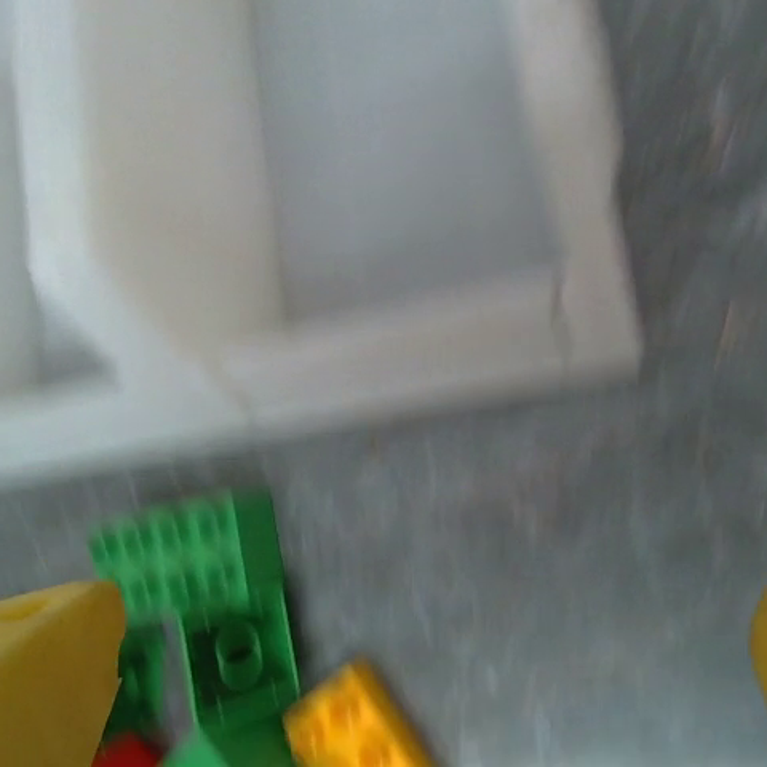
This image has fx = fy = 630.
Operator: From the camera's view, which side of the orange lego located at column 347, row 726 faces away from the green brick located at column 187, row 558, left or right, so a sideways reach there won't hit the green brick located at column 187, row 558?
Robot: Right.
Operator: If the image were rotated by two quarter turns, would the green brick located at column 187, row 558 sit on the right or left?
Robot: Right.
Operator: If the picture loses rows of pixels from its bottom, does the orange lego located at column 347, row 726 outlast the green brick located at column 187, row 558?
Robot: No.
